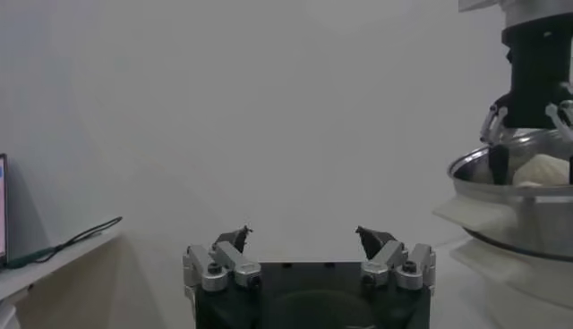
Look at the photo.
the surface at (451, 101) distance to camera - 0.637 meters
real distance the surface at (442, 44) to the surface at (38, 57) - 0.876 meters
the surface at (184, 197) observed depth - 0.675 meters
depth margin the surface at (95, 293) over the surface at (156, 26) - 0.095 meters
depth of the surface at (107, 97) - 0.648 meters
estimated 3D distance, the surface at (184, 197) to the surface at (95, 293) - 0.344 meters
